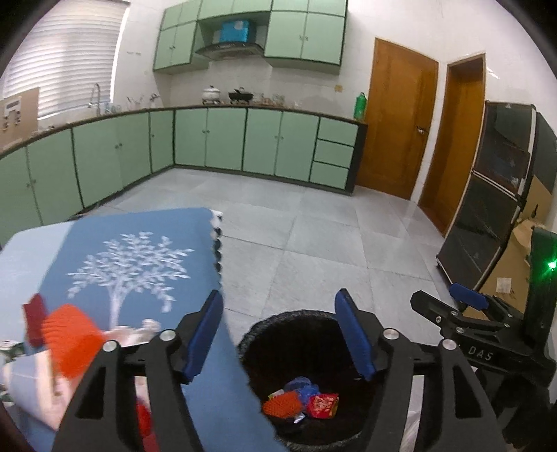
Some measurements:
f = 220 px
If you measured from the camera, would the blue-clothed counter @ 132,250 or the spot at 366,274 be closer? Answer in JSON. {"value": "blue-clothed counter @ 132,250"}
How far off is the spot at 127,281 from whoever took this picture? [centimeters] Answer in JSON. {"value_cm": 22.3}
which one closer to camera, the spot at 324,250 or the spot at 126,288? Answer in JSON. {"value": "spot at 126,288"}
